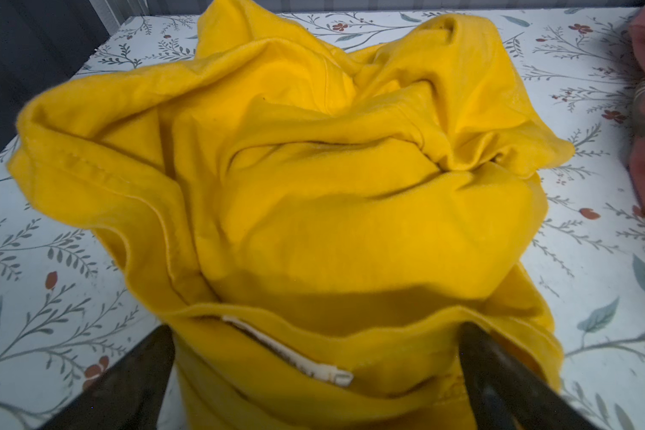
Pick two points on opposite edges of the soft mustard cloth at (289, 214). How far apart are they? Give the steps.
Real size ≈ 20.3 cm
Edge pixels: (29, 201), (537, 228)
Size in pixels = √((537 - 29)² + (228 - 201)²) = 509 px
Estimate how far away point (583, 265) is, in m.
0.150
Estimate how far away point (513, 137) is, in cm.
14.6
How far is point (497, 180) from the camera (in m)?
0.131
